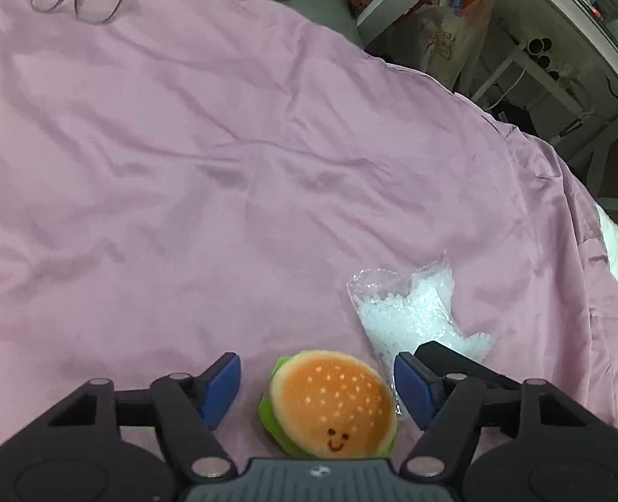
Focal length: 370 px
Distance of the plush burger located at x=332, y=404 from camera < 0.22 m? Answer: Yes.
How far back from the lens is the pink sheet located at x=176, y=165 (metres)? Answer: 0.204
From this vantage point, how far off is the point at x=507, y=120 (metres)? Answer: 0.840
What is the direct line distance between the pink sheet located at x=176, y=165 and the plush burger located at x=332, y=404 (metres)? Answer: 0.160
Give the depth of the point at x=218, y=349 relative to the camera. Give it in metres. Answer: 0.164
